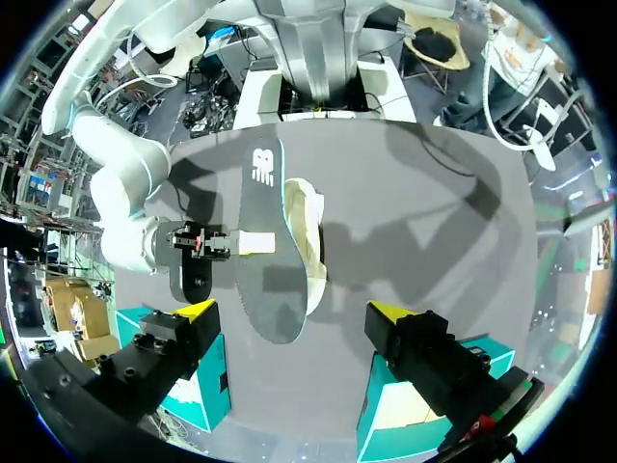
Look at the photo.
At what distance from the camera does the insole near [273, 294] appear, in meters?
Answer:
It's 0.22 meters away.
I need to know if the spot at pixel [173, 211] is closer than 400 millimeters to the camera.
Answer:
no
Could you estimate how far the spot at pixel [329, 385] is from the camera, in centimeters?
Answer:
Estimated at 41 centimeters.
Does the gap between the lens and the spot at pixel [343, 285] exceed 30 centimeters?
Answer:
yes
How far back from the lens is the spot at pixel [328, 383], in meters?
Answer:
About 0.41 meters from the camera.
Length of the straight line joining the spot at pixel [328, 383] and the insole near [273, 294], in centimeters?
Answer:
Looks like 38 centimeters.
